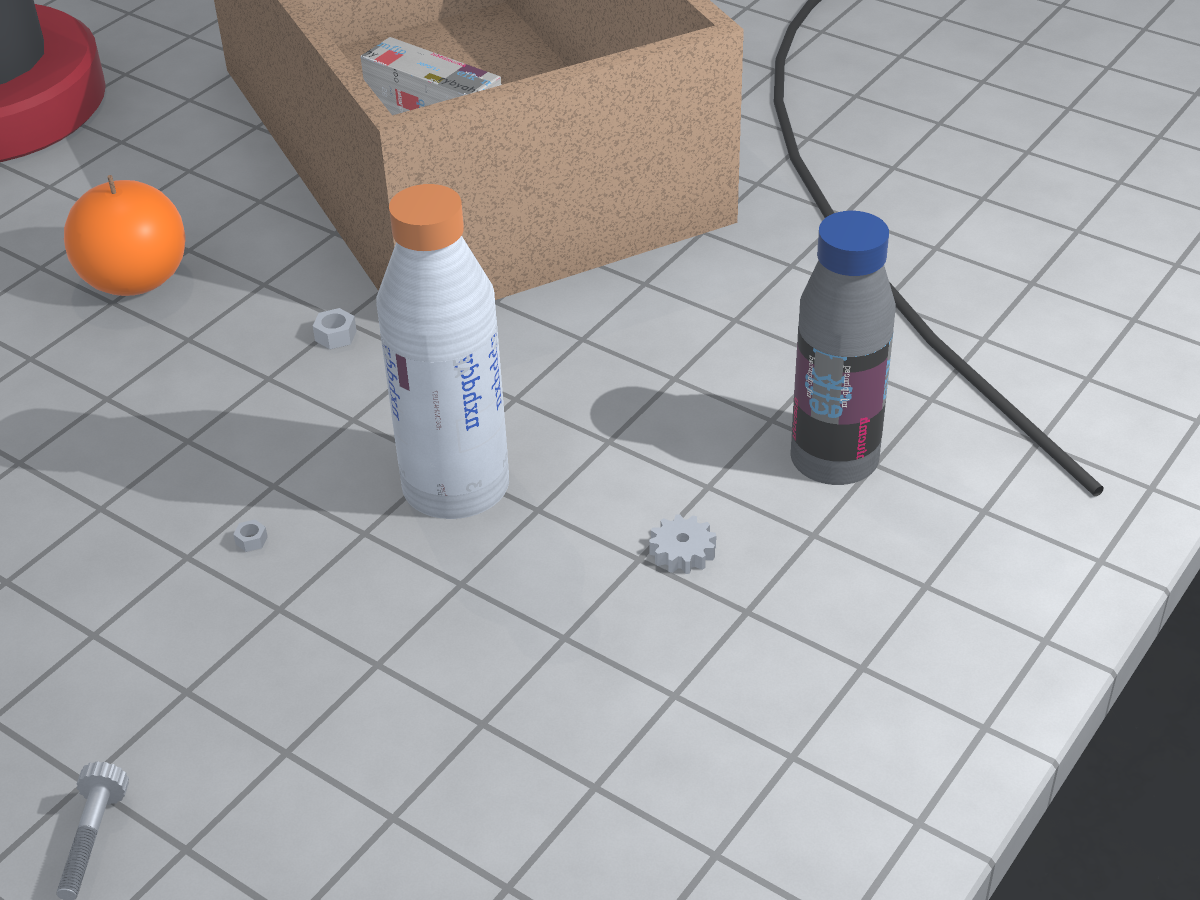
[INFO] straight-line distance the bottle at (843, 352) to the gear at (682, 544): 11.1 centimetres
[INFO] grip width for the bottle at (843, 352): 4.1 centimetres
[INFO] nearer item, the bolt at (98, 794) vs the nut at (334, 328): the bolt
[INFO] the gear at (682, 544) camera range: 80.0 centimetres
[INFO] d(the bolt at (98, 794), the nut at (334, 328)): 30.1 centimetres
